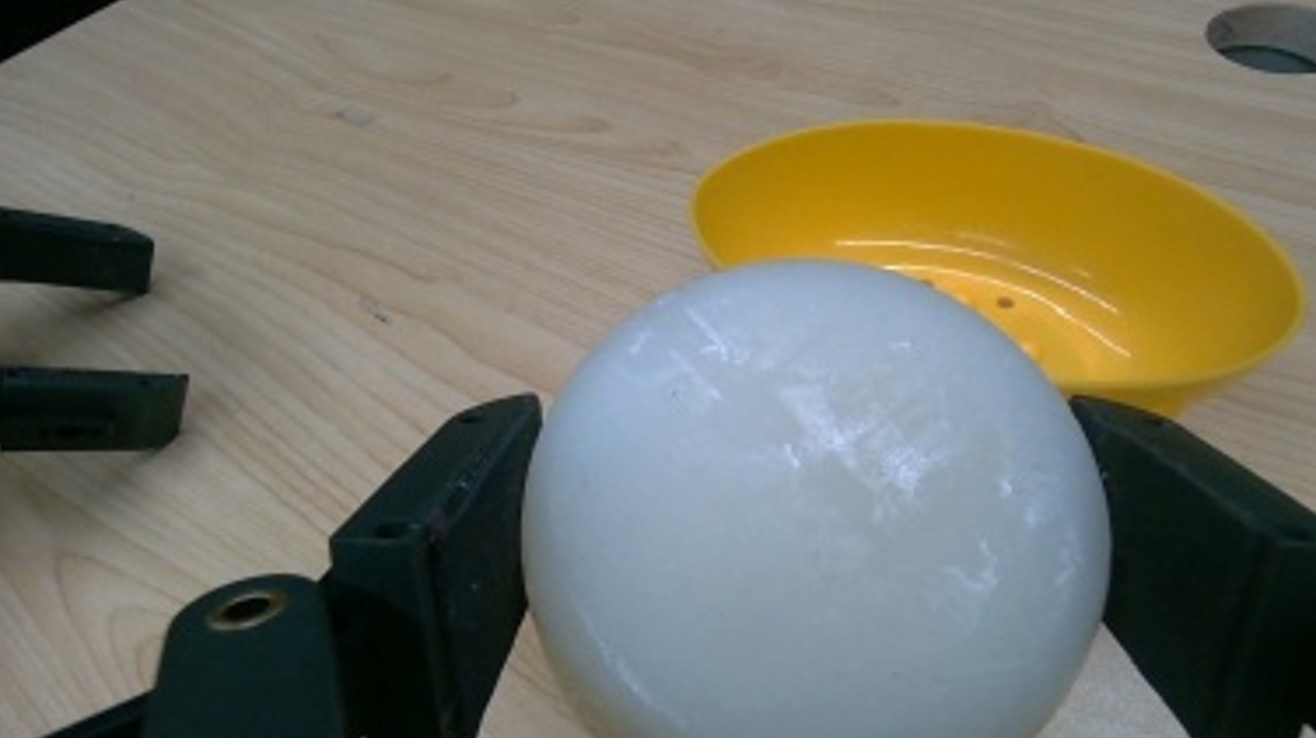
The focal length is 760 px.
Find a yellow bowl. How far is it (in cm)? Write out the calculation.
Location: (1121, 243)
Edges: (747, 148), (1284, 341)
Apparent span = √((1284 - 747)² + (341 - 148)²) = 571 px
Real span ≈ 12.2 cm
Distance from the camera = focal length · real span / apparent span = 760 · 12.2 / 571 = 16.2 cm
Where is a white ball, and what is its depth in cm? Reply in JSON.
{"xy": [820, 543], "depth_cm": 7.6}
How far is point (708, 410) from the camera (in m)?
0.081
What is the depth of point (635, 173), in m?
0.278
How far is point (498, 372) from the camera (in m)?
0.229
